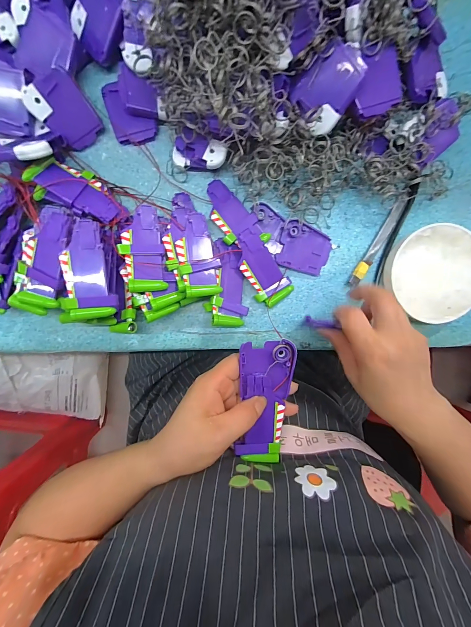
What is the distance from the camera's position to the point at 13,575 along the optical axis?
23.1cm

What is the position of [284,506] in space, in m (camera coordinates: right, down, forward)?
(0.039, 0.153, 0.220)

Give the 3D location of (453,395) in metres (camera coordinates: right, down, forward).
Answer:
(0.838, 0.313, 1.069)

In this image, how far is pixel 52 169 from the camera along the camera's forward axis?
279 millimetres

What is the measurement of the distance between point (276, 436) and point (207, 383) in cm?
9.0

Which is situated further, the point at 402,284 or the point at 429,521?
the point at 402,284

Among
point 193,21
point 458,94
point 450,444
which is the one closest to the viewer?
point 193,21

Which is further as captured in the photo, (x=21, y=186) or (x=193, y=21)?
(x=21, y=186)

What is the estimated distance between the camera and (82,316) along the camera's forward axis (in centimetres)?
25.5

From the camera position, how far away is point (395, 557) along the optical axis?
0.187 metres

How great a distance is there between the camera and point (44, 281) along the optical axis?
26.2 centimetres

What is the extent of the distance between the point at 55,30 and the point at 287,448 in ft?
1.524

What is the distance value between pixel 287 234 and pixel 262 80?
0.458 feet

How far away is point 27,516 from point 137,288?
0.264 meters

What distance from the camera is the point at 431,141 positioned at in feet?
0.948

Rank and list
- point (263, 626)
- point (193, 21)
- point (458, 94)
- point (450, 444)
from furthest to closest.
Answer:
point (458, 94) > point (450, 444) > point (193, 21) > point (263, 626)

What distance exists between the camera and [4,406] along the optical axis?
87.0 cm

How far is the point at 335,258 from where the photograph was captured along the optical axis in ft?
1.065

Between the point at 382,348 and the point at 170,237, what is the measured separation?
0.231m

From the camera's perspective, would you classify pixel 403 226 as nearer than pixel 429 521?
No

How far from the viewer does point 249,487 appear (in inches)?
9.03

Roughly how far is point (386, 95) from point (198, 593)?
42.2 centimetres

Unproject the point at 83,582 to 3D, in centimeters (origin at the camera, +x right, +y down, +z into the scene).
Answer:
(-10.6, 18.7, 19.3)
